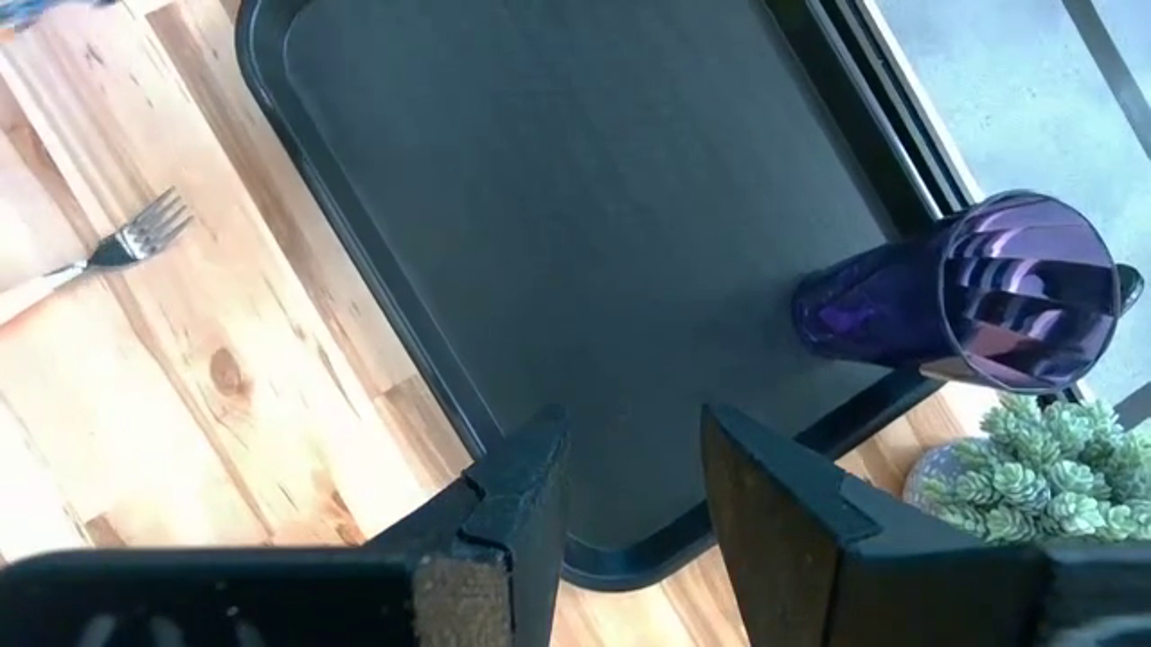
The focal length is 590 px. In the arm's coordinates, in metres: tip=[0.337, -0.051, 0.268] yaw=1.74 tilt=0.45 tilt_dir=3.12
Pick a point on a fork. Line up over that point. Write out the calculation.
Fork: at (141, 239)
Where the gripper would land: (565, 385)
Offset right in the picture ~ -0.264 m
Offset up in the picture ~ 0.090 m
Picture right, in the arm's axes = (cos(yaw), sin(yaw)) = (cos(1.74), sin(1.74)) = (-0.168, 0.986)
Picture up, in the arm's axes = (-sin(yaw), cos(yaw)) = (-0.986, -0.168)
Move = offset right * picture right + offset up * picture up = -0.264 * (-0.168, 0.986) + 0.090 * (-0.986, -0.168) = (-0.044, -0.275) m
Goal = tip + move = (0.337, -0.051) + (-0.044, -0.275) = (0.293, -0.326) m
Length of the move = sqrt((-0.044)**2 + (-0.275)**2) = 0.278 m
Lined up to begin with (within 0.02 m)? 0.278 >= 0.02, so no
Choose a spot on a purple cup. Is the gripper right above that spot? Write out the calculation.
Purple cup: at (977, 304)
Where the gripper would land: (565, 385)
Offset right in the picture ~ 0.226 m
Offset up in the picture ~ 0.048 m
Picture right, in the arm's axes = (cos(yaw), sin(yaw)) = (cos(1.74), sin(1.74)) = (-0.168, 0.986)
Picture up, in the arm's axes = (-sin(yaw), cos(yaw)) = (-0.986, -0.168)
Move = offset right * picture right + offset up * picture up = 0.226 * (-0.168, 0.986) + 0.048 * (-0.986, -0.168) = (-0.085, 0.215) m
Goal = tip + move = (0.337, -0.051) + (-0.085, 0.215) = (0.252, 0.164) m
Length of the move = sqrt((-0.085)**2 + 0.215**2) = 0.231 m
Lined up (within 0.02 m)? 0.231 >= 0.02, so no
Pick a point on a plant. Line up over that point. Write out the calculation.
Plant: at (1052, 484)
Where the gripper would land: (565, 385)
Offset right in the picture ~ 0.257 m
Offset up in the picture ~ -0.050 m
Picture right, in the arm's axes = (cos(yaw), sin(yaw)) = (cos(1.74), sin(1.74)) = (-0.168, 0.986)
Picture up, in the arm's axes = (-sin(yaw), cos(yaw)) = (-0.986, -0.168)
Move = offset right * picture right + offset up * picture up = 0.257 * (-0.168, 0.986) + (-0.050) * (-0.986, -0.168) = (0.006, 0.262) m
Goal = tip + move = (0.337, -0.051) + (0.006, 0.262) = (0.343, 0.211) m
Length of the move = sqrt(0.006**2 + 0.262**2) = 0.262 m
Lined up to begin with (within 0.02 m)? 0.262 >= 0.02, so no
